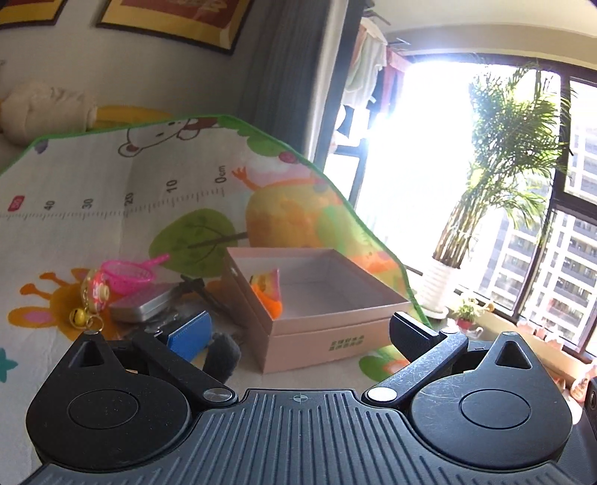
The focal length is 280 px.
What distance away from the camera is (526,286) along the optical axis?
62.50 inches

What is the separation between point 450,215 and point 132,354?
84.43 inches

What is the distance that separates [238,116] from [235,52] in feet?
1.115

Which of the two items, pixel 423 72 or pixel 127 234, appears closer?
pixel 127 234

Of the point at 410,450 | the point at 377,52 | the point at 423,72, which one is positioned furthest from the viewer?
the point at 423,72

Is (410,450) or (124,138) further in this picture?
(124,138)

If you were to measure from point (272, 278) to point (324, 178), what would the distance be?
295 millimetres

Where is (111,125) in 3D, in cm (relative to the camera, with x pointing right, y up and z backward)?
(-62.5, 40.3, -71.4)

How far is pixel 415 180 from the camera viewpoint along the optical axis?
7.993ft

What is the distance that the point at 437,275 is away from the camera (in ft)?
5.923

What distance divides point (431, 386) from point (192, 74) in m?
1.373

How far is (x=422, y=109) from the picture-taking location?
208.2 centimetres

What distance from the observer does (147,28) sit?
31.65 inches

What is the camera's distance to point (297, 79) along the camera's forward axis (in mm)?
857

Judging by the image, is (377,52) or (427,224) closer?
(377,52)

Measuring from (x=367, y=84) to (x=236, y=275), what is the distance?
74.69 inches

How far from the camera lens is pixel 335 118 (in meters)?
1.199

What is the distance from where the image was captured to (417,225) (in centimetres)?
247.9

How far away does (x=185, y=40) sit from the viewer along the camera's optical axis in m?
0.932

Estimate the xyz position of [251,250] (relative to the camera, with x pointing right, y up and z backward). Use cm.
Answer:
(-7.3, -0.7, -42.7)

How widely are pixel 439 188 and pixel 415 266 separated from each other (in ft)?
2.466

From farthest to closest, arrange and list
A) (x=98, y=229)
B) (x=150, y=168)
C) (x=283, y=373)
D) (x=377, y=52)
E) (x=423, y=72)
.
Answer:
1. (x=423, y=72)
2. (x=377, y=52)
3. (x=150, y=168)
4. (x=98, y=229)
5. (x=283, y=373)

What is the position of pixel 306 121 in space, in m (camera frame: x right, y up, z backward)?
(0.024, 0.396, -0.823)
